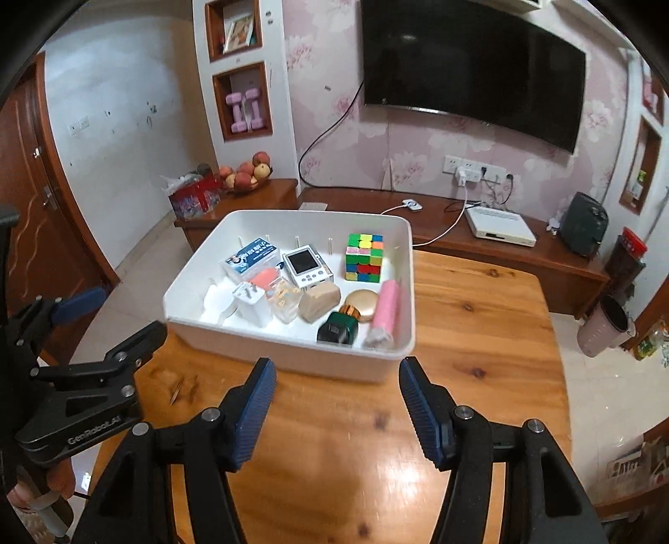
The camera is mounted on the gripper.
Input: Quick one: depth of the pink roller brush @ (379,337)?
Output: 294 millimetres
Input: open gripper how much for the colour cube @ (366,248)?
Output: 52 millimetres
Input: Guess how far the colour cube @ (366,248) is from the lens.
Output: 366 millimetres
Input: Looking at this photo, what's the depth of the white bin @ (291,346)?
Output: 238 millimetres
